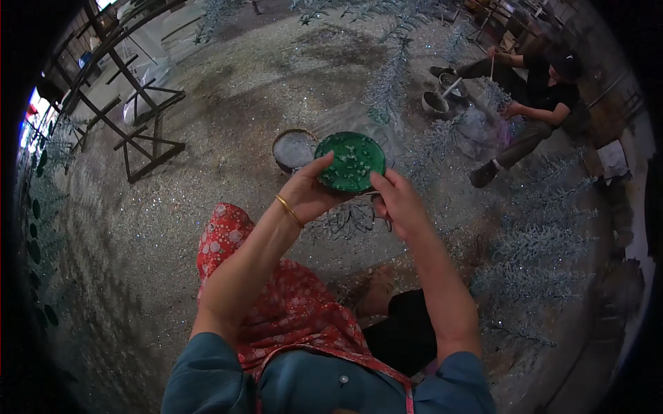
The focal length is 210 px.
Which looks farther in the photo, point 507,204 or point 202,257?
point 507,204

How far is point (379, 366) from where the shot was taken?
225 millimetres

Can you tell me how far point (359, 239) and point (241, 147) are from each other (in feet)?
2.105

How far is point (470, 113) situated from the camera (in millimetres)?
1018

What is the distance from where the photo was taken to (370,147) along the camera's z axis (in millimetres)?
343

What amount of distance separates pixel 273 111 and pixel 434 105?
798 mm

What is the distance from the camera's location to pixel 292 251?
78.1cm

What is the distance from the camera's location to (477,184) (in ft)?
2.963

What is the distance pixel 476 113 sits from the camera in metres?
1.019

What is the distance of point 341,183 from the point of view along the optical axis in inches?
12.47

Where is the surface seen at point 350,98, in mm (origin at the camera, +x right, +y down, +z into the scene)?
(64, -547, 959)

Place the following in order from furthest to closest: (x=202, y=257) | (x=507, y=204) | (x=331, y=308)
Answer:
(x=507, y=204) > (x=331, y=308) > (x=202, y=257)

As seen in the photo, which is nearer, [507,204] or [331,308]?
[331,308]

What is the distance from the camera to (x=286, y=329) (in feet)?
1.160

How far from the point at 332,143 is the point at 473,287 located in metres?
0.876

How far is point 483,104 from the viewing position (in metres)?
1.059

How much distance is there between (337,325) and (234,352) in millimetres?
248

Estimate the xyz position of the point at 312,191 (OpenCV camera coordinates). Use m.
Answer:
(-0.037, -0.024, 0.310)

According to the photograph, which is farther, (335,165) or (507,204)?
(507,204)

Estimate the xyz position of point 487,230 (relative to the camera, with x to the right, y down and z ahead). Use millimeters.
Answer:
(736, 111, 848)

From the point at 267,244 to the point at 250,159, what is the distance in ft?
2.237

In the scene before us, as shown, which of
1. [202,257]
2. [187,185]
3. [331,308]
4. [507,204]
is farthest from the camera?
[507,204]

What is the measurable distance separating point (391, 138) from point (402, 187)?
2.266 ft
